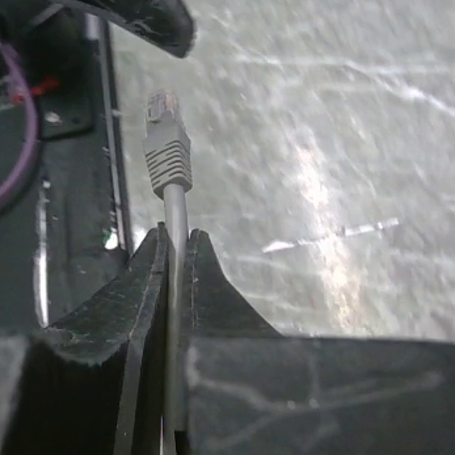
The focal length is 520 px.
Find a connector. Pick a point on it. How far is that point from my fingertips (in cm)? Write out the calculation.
Where the fingertips would meet: at (178, 242), depth ≈ 14.9 cm
Connector: at (168, 142), depth ≈ 15.9 cm
Ahead = object depth − fingertip depth = 15.9 − 14.9 = 1.0 cm
Right of the fingertips ≈ -0.4 cm
Down from the fingertips ≈ -3.0 cm
Total distance = √(ahead² + right² + down²) = √(1.0² + (-0.4)² + (-3.0)²) = 3.2 cm
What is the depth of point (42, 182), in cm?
46.6
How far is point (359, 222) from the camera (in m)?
0.406
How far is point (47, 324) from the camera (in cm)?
40.3
